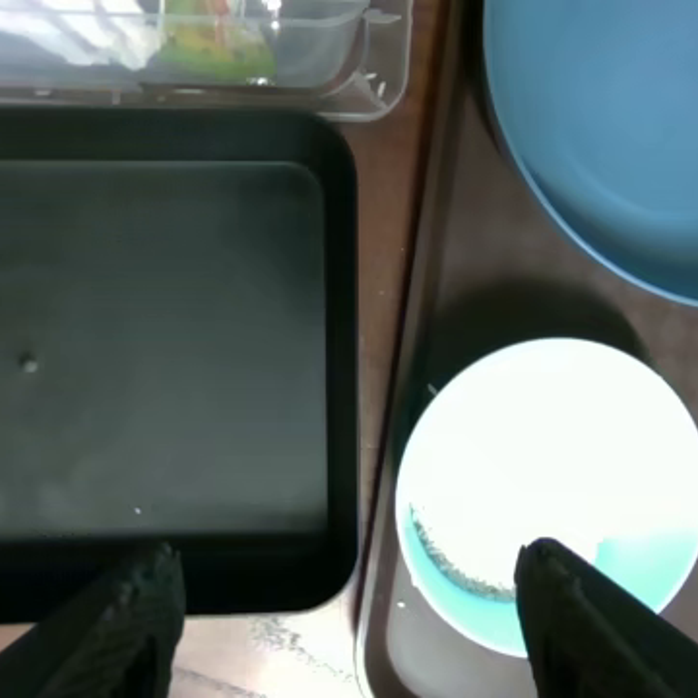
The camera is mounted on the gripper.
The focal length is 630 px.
How much further along its pointing direction must the tool tip go to reach the level of the black tray at (39, 287)? Give it in cm. Tell me briefly.

Close to 17.5 centimetres.

Must the end effector translate rightward to align with the black tray at (39, 287)? True or false?

False.

